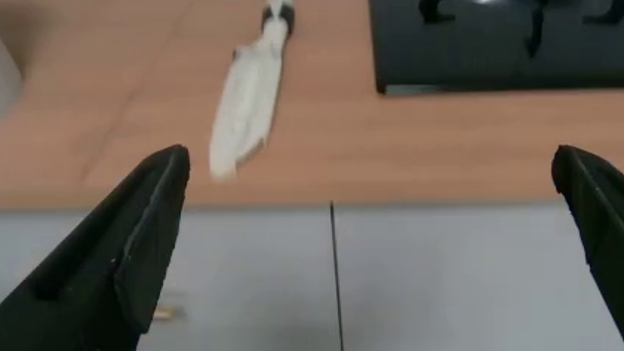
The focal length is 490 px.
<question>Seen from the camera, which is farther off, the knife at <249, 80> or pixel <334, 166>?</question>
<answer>The knife at <249, 80>.</answer>
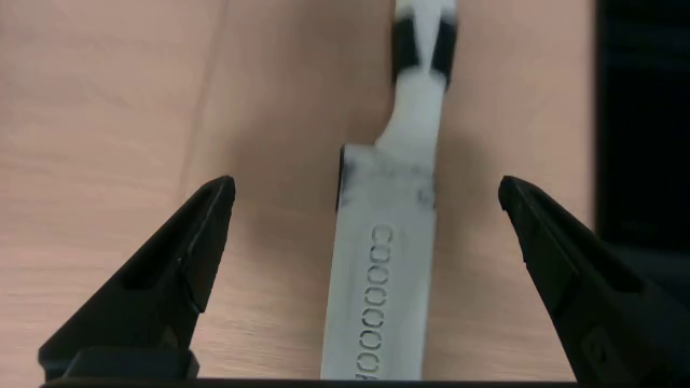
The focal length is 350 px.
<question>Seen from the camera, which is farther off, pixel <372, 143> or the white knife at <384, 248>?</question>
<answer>Pixel <372, 143>.</answer>
